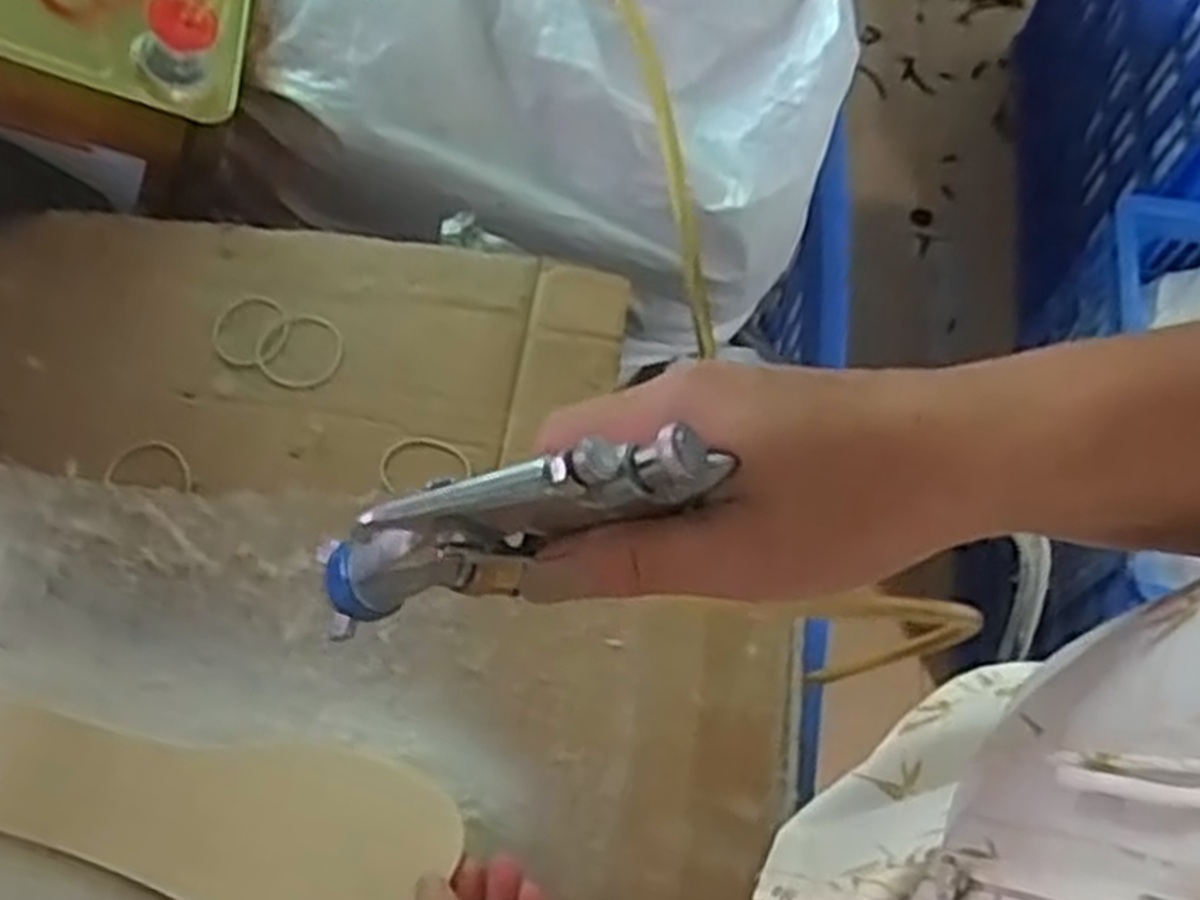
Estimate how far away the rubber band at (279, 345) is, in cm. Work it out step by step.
Endpoints: (253, 352), (345, 352)
Physical size ≈ 5.5 cm
Size in pixels = 345 - 253 = 92 px
Focal length ≈ 1100 px
Depth = focal length × physical size / size in pixels = 1100 × 5.5 / 92 = 65.8 cm
